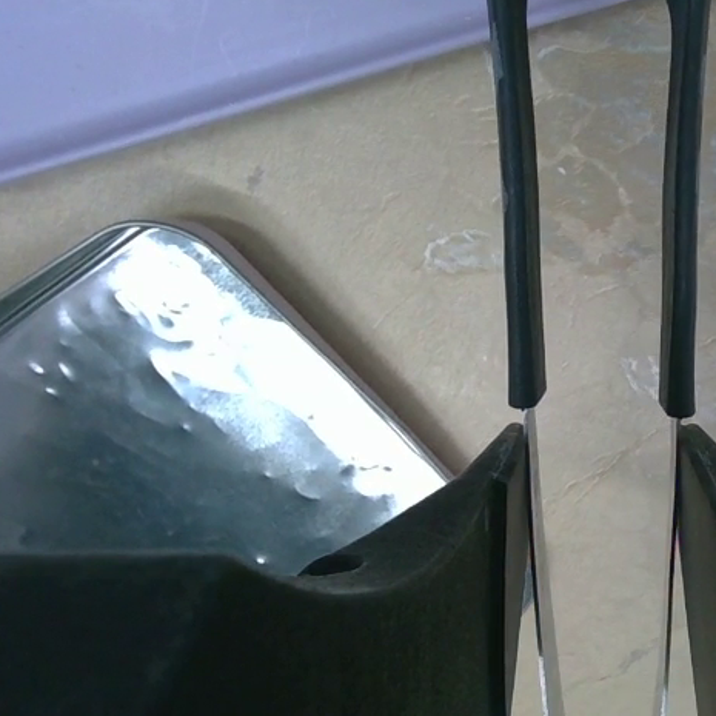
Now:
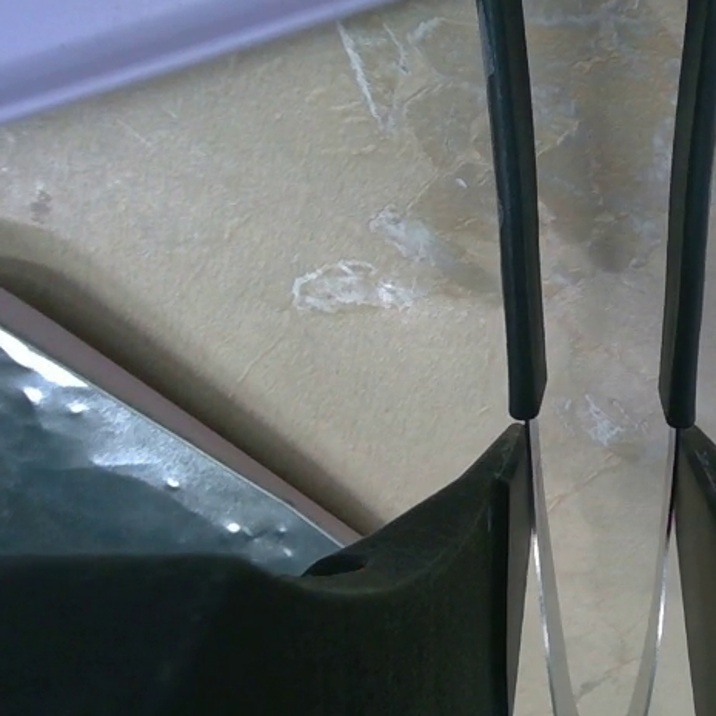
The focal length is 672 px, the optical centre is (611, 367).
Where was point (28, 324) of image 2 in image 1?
[236, 263]
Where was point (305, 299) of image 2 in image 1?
[434, 261]
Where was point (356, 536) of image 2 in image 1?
[450, 475]
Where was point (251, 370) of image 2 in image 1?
[385, 319]
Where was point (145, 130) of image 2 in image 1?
[337, 122]
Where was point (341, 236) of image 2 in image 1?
[467, 210]
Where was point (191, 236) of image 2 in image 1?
[356, 205]
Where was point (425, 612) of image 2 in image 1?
on the gripper
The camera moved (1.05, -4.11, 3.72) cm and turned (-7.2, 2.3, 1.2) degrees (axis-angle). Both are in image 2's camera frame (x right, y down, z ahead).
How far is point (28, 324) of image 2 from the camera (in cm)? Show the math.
In image 1: (236, 263)
Lens distortion: too large to triangulate
Estimated depth ~ 14.2 cm
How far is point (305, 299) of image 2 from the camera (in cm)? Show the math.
In image 1: (434, 261)
Lens distortion: small
Corrected for the turn = (434, 261) rotated by (7.2, -2.3, -1.2) degrees = (396, 175)
Disparity in y = 175 - 299 = -124 px
Pixels from centre = 175 - 367 = -192 px
Depth = (focal length * move down - pixels from centre * move ahead) / disparity = (672 * (-4.11) - (-192) * 3.72) / (-124) = (-2761.92 - (-714.24)) / (-124) = -2047.68 / (-124) = 16.5 cm
